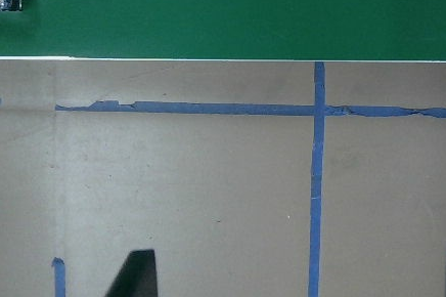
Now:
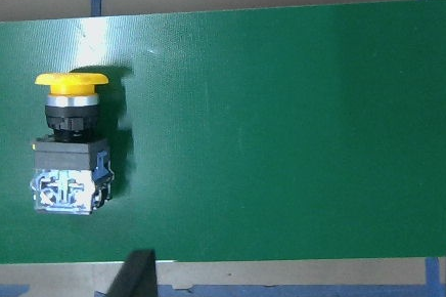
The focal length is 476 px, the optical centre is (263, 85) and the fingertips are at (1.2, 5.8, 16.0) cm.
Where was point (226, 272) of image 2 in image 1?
[162, 93]
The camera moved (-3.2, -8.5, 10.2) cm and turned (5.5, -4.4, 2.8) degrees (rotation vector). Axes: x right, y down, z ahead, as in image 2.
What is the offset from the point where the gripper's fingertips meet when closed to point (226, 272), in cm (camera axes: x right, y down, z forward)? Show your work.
Match in image 1: (162, 93)
Lens distortion: small
With the camera's turn undone = (162, 93) rotated by (-5.5, 4.4, -2.8) degrees = (201, 143)
Shift in y = 143 - 272 = -129 px
Pixels from centre = 143 - 85 = 58 px
Depth = (focal length * move down - pixels from centre * move ahead) / shift = (476 * (-8.5) - 58 * 10.2) / (-129) = (-4046 - 591.6) / (-129) = -4637.6 / (-129) = 36.0 cm
Right of the camera = (x - centre x) * depth / focal length = (226 - 263) * 36.0 / 476 = -2.8 cm
Down from the camera = (y - centre y) * depth / focal length = (272 - 85) * 36.0 / 476 = 14.1 cm
From the fingertips = (right, down, depth) - fingertips = (-2.8, 14.1, 36.0) - (1.2, 5.8, 16.0) = (-4.0, 8.3, 20.0) cm
Is that point where the fingertips would close? no
